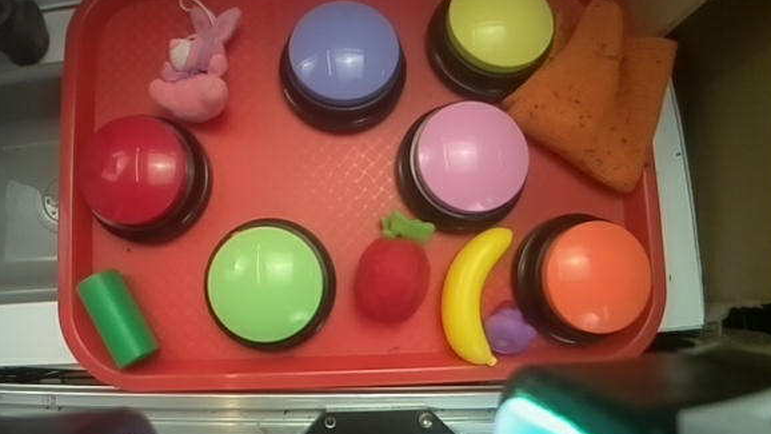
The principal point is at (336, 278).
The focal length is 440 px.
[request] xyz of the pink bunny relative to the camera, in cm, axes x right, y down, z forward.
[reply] (-9.4, -13.8, 28.6)
